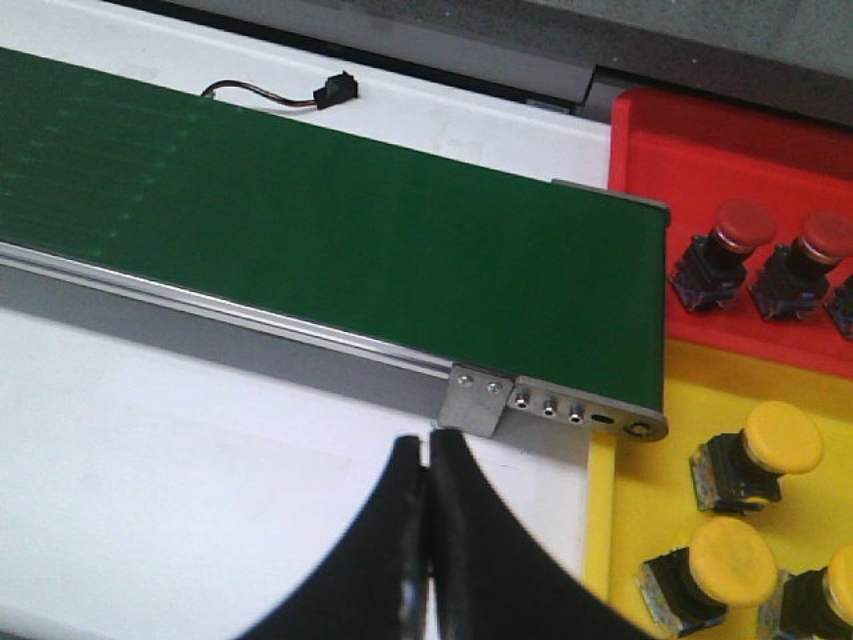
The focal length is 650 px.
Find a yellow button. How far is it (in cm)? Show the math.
Pixel: (729, 559)
Edges: (717, 599), (748, 525)
Span in the image = √((748 - 717)² + (599 - 525)²) = 80 px
Physical span ≈ 3.6 cm
Distance = focal length × physical span / span in the image = 650 × 3.6 / 80 = 29.2 cm
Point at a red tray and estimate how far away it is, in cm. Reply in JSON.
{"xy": [685, 152], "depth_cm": 56.1}
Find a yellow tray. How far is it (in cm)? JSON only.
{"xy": [644, 514], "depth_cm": 37.5}
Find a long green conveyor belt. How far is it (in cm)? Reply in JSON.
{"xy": [297, 230], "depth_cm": 38.3}
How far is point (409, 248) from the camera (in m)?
0.384
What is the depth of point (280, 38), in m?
0.607
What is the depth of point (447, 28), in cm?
54.9
